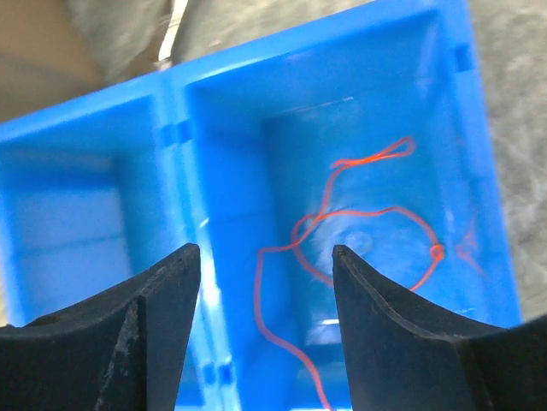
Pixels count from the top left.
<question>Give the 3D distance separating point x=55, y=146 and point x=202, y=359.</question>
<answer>18.9 centimetres</answer>
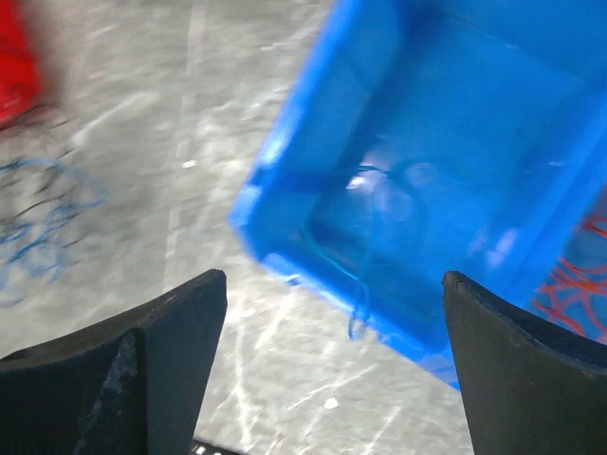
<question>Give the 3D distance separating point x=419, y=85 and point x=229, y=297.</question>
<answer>24.1 centimetres</answer>
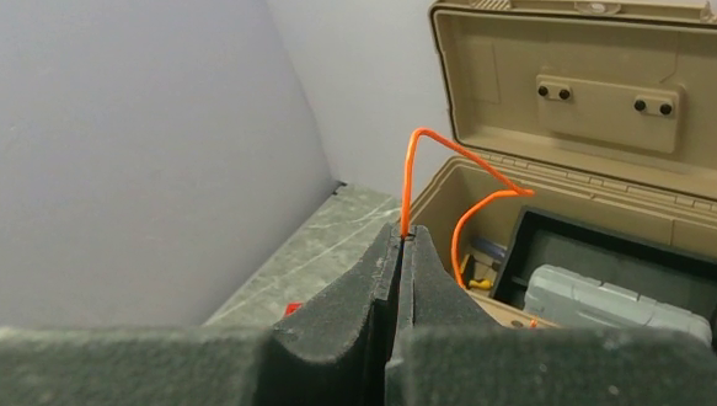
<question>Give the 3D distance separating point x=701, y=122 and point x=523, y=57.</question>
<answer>22.5 centimetres</answer>
